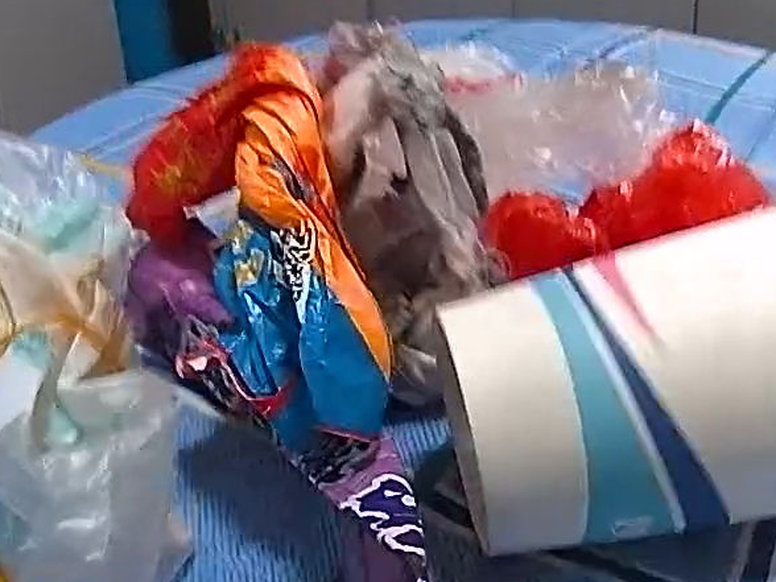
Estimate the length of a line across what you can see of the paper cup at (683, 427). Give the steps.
True size: about 5.8 cm
Endpoints: (654, 240), (700, 530)
Size in the image = sqrt((700 - 654)^2 + (530 - 240)^2) = 294 px
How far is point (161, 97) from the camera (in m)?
0.394
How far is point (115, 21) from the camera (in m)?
1.688
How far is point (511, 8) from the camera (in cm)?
173.6
